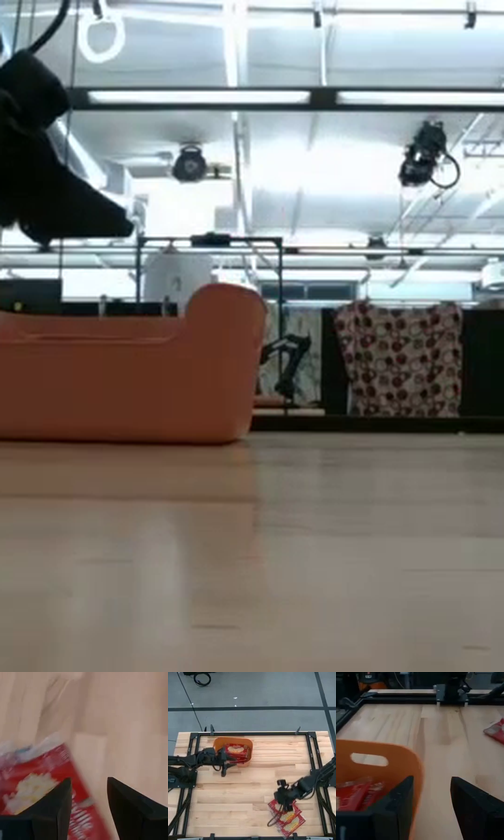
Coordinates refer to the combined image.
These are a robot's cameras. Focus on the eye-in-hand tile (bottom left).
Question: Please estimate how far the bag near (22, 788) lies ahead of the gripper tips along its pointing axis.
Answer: About 5.7 centimetres, forward only.

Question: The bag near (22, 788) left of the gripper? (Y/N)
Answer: Y

